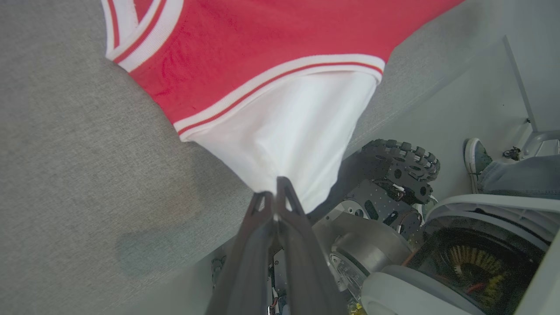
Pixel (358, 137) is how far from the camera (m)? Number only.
0.245
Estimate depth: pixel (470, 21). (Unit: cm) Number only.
34.0
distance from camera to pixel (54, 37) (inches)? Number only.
5.1
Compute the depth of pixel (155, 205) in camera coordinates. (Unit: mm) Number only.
164
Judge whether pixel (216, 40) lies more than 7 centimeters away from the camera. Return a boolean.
true
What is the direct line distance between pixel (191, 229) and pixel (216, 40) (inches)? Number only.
5.9
